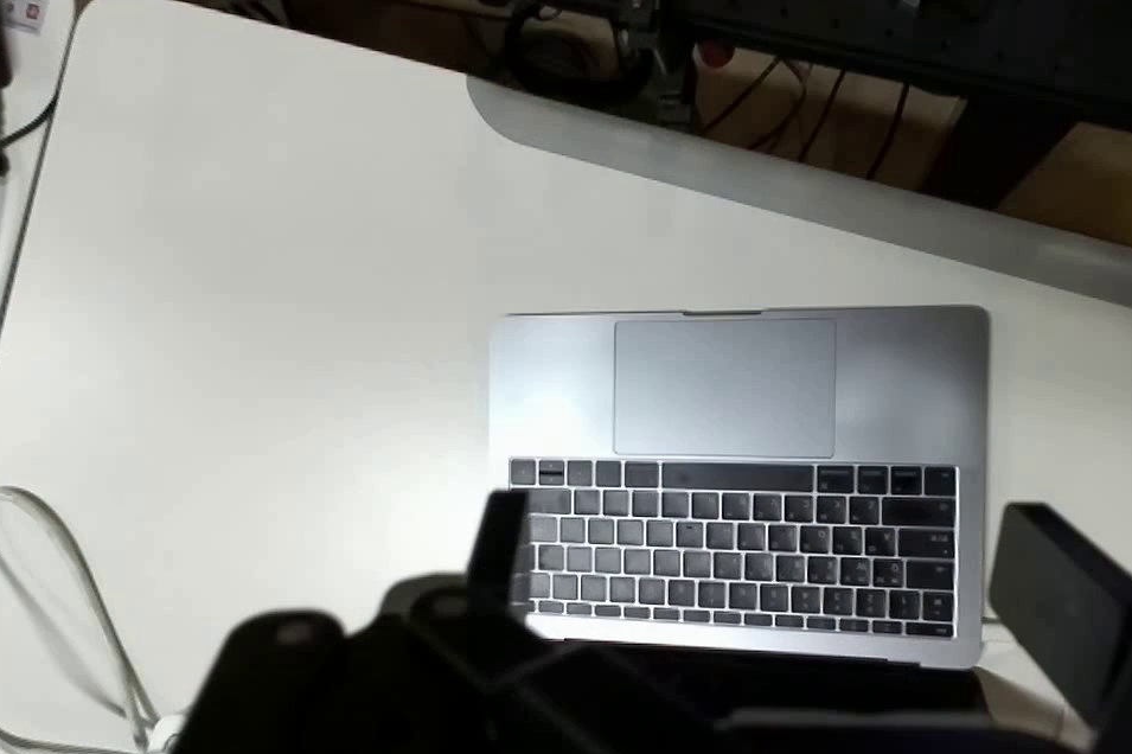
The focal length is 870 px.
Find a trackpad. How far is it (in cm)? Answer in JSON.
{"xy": [723, 381], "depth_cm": 54.3}
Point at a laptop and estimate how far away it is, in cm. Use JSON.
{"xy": [739, 452], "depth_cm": 54.0}
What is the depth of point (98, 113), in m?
0.646
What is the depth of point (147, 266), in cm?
63.9
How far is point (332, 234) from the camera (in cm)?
60.6
